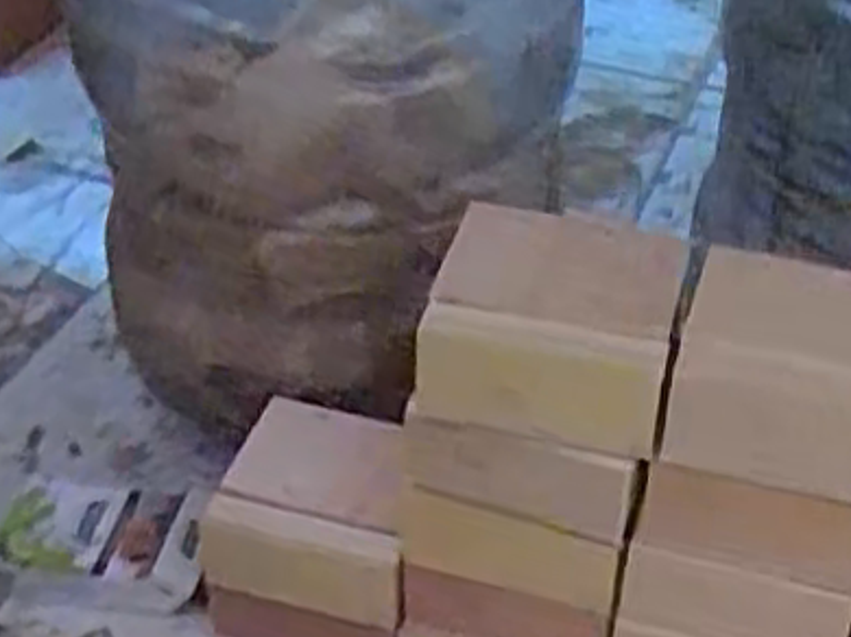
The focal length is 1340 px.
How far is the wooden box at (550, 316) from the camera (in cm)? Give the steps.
Edges: (420, 318), (667, 366)
Real span ~ 9.8 cm
Span in the image = sqrt((667 - 420)**2 + (366 - 318)**2) = 252 px
Depth = focal length * real span / span in the image = 1340 * 9.8 / 252 = 52.1 cm
